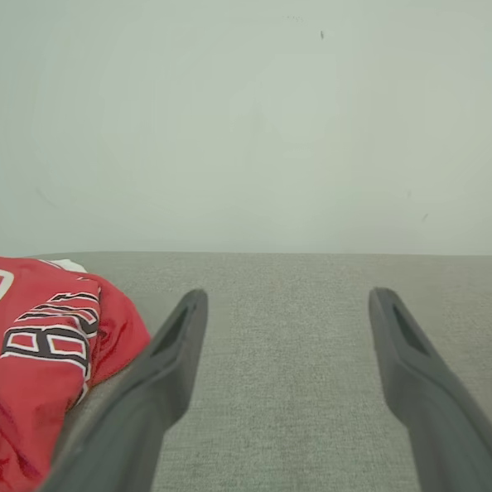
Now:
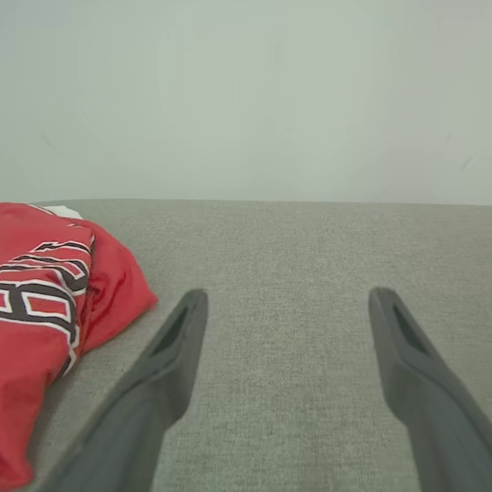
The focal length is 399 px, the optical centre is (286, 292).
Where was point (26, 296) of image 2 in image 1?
[50, 338]
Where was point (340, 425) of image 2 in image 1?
[304, 438]
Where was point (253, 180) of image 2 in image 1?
[235, 234]
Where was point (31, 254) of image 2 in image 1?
[49, 304]
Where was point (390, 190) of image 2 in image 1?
[359, 241]
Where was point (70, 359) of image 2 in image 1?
[83, 390]
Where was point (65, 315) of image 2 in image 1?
[82, 354]
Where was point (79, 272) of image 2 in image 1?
[91, 318]
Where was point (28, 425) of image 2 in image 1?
[52, 441]
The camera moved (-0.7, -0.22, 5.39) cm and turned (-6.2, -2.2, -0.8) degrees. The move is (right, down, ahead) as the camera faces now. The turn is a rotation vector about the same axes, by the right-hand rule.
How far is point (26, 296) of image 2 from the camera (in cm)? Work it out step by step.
Same point in image 1: (50, 338)
Lens distortion: too large to triangulate
Estimated depth ≈ 19.3 cm
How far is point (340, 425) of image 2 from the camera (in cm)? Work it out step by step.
Same point in image 1: (304, 438)
Lens distortion: small
With the camera's turn undone = (304, 438) rotated by (6.2, 2.2, 0.8) degrees = (317, 391)
Disparity in y = 391 - 425 = -34 px
Pixels from centre = 391 - 292 = 99 px
Depth = (focal length × move down - pixels from centre × move ahead) / disparity = (399 × (-0.22) - 99 × 5.39) / (-34) = (-87.78 - 533.61) / (-34) = -621.39 / (-34) = 18.3 cm
